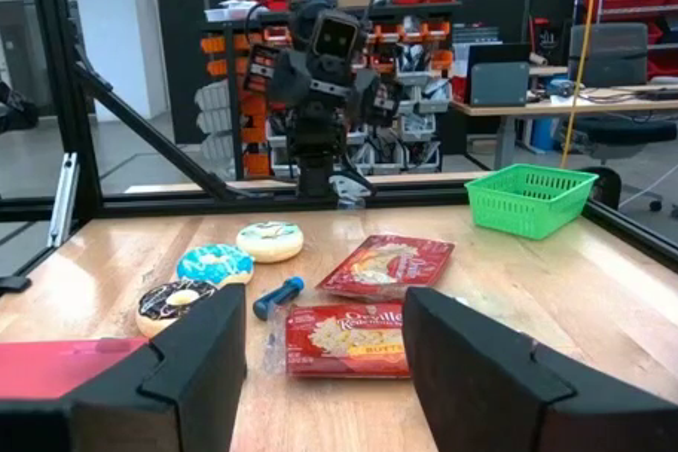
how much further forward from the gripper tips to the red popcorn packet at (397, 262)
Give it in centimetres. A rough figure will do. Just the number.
38
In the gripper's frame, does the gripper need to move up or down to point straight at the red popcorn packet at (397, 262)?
down
